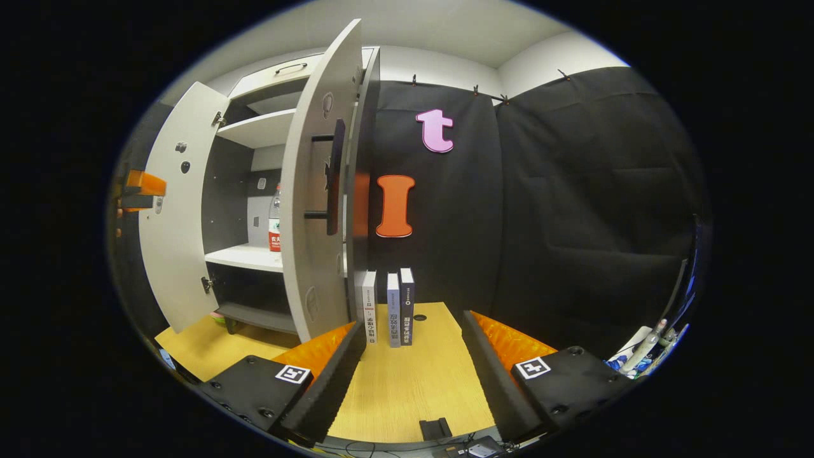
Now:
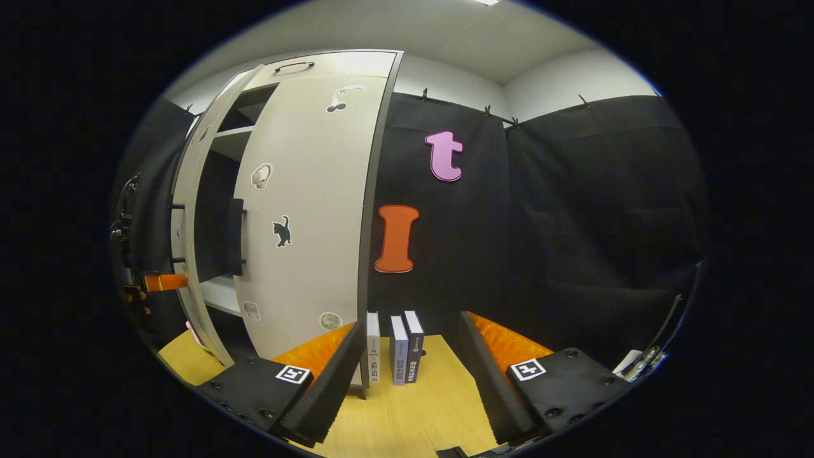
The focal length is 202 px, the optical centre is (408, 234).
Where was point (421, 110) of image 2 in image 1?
[412, 93]
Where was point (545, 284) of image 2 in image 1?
[543, 247]
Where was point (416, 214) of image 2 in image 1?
[412, 183]
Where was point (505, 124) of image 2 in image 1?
[494, 101]
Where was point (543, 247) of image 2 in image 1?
[538, 211]
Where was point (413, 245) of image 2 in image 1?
[411, 211]
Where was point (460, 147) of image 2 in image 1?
[450, 123]
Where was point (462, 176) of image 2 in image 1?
[454, 147]
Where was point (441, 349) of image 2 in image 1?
[440, 315]
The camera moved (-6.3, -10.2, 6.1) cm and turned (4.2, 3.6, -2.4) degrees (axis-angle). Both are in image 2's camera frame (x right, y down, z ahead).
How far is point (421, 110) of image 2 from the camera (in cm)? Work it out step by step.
In image 1: (412, 93)
Lens distortion: too large to triangulate
Depth ≈ 84.9 cm
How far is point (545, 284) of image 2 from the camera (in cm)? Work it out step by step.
In image 1: (543, 247)
Lens distortion: too large to triangulate
Depth ≈ 73.9 cm
